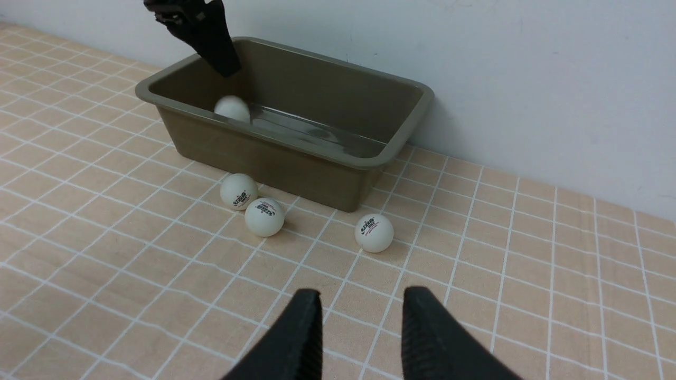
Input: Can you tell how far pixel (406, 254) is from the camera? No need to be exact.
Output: Pixel (406, 254) appears at a camera distance of 50 cm.
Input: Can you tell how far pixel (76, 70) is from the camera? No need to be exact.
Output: Pixel (76, 70) appears at a camera distance of 75 cm.
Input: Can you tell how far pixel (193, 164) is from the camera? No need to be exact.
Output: Pixel (193, 164) appears at a camera distance of 59 cm.
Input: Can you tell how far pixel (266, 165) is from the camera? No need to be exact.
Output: Pixel (266, 165) appears at a camera distance of 54 cm.
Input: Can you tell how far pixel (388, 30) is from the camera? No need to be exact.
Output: Pixel (388, 30) appears at a camera distance of 61 cm.
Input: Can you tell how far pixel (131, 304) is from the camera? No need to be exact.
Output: Pixel (131, 304) appears at a camera distance of 42 cm.
